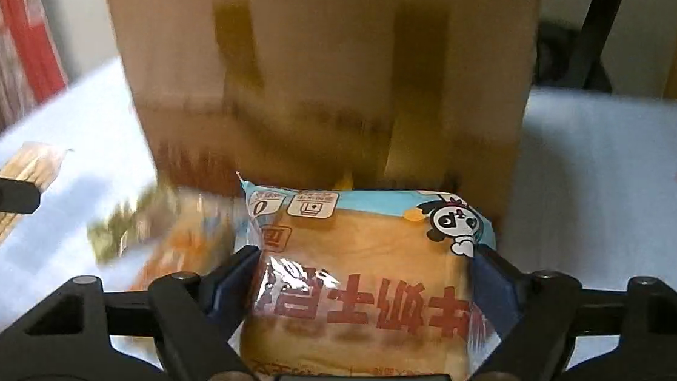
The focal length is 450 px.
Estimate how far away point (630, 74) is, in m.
1.102
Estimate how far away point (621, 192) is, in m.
0.344
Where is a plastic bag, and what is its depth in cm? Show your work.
Position in the image: (360, 279)
Edge pixels: (255, 276), (469, 291)
Size in pixels = √((469 - 255)² + (291 - 276)²) = 215 px
Physical size ≈ 6.0 cm
Depth = focal length · physical size / size in pixels = 450 · 6.0 / 215 = 12.6 cm
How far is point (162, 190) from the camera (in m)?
0.369
